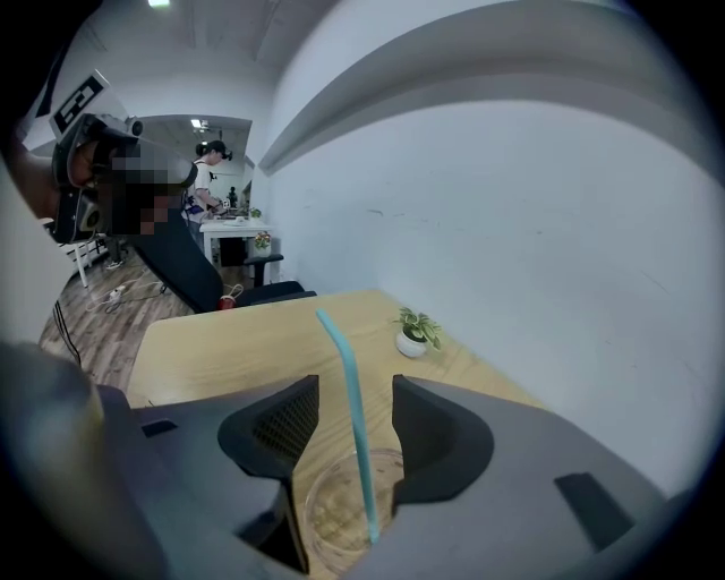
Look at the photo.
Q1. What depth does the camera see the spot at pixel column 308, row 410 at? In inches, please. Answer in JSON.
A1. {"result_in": 3.5}

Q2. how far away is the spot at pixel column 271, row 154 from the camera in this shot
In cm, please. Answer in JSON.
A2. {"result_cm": 132.0}

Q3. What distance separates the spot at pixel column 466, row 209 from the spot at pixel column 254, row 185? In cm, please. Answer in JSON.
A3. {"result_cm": 261.5}

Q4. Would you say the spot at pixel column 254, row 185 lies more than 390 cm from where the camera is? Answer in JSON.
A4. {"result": false}

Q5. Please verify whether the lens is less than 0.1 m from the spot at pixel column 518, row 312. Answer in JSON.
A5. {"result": false}

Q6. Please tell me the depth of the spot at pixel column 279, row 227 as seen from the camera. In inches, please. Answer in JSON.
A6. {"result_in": 58.6}

